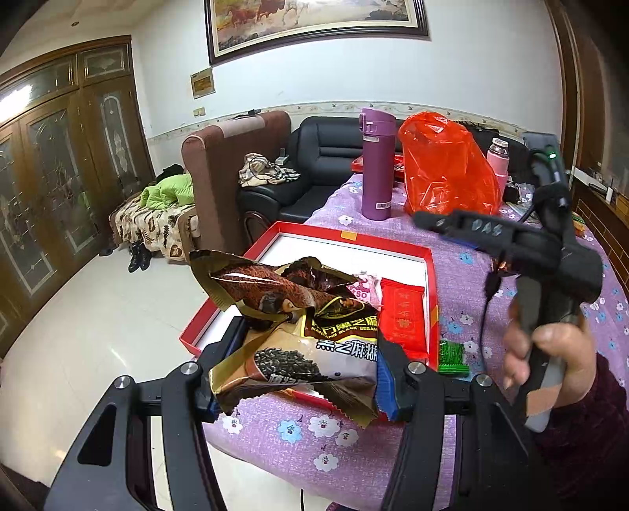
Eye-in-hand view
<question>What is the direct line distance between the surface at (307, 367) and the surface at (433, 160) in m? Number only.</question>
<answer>0.486</answer>
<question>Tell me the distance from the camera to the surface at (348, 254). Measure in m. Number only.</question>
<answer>0.374</answer>
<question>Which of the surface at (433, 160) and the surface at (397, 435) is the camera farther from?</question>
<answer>surface at (433, 160)</answer>
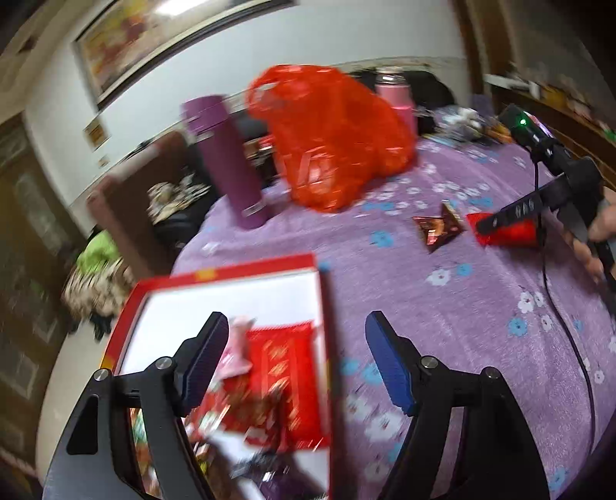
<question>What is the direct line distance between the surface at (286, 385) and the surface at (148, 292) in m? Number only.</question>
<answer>0.251</answer>
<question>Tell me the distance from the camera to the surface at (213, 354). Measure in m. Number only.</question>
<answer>0.088</answer>
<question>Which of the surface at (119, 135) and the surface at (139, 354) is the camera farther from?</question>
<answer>surface at (119, 135)</answer>
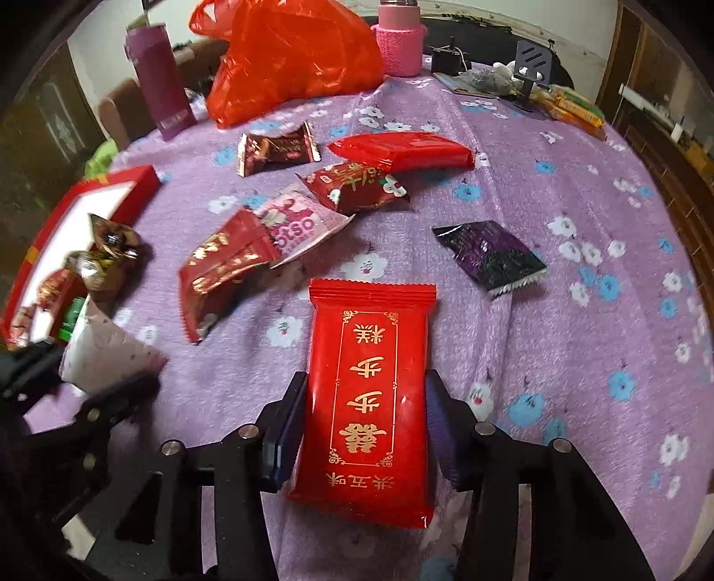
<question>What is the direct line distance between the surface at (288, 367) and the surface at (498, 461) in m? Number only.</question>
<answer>0.104</answer>
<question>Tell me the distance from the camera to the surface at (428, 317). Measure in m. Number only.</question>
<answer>0.142</answer>
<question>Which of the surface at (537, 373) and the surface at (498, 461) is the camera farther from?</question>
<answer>surface at (537, 373)</answer>
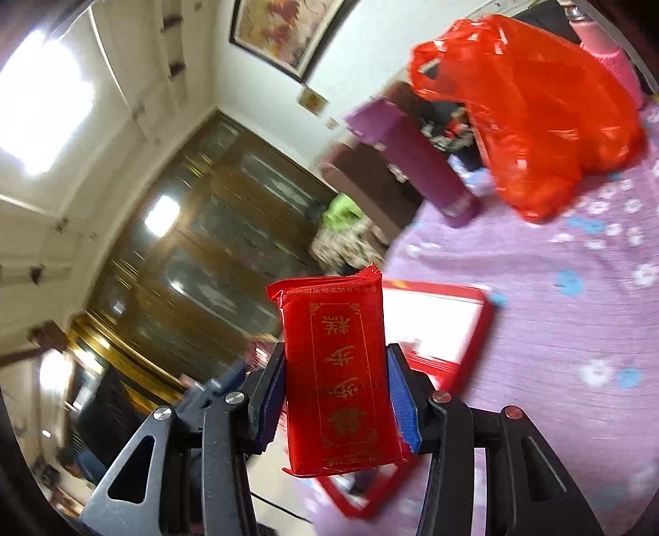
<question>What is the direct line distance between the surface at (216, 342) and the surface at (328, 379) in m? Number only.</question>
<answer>3.217</answer>
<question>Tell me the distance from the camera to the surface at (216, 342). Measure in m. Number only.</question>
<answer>2.865</answer>
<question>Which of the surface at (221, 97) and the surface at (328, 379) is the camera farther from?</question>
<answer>surface at (221, 97)</answer>
